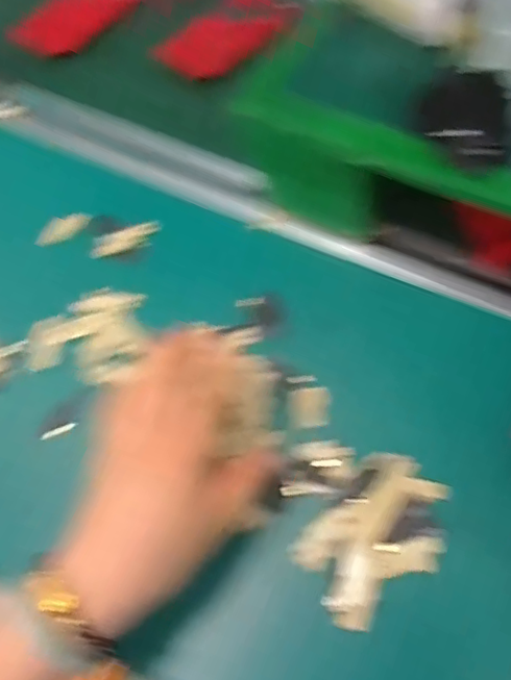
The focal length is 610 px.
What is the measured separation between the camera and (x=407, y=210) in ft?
1.453

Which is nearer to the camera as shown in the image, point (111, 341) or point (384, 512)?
point (384, 512)

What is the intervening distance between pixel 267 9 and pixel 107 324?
0.367m

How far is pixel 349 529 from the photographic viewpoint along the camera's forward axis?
0.366 m

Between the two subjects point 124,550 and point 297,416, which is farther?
point 297,416

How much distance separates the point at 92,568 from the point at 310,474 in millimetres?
133

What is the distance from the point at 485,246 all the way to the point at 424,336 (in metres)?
0.374

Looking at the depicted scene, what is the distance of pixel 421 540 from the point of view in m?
0.354

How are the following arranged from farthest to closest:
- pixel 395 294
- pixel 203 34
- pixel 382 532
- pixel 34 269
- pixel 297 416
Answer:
pixel 34 269 → pixel 395 294 → pixel 203 34 → pixel 297 416 → pixel 382 532

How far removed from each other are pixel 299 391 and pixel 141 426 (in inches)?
4.39

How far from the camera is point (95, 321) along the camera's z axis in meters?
0.466

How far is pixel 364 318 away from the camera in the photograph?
80.4 centimetres

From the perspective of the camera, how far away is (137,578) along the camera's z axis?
12.80 inches

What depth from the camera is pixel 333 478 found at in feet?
1.248

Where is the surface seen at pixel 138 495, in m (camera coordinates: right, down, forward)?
(-0.060, 0.083, 0.340)

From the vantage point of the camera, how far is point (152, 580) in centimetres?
32.8

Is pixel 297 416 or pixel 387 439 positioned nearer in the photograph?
pixel 297 416

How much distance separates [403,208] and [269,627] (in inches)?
17.74

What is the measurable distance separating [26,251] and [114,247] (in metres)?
0.880

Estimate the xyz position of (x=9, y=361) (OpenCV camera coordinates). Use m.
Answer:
(-0.171, 0.016, 0.467)

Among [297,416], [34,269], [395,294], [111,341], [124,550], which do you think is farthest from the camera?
[34,269]

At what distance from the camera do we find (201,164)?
0.673 m

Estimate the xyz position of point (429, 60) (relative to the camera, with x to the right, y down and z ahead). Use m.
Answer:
(0.115, -0.184, 0.390)
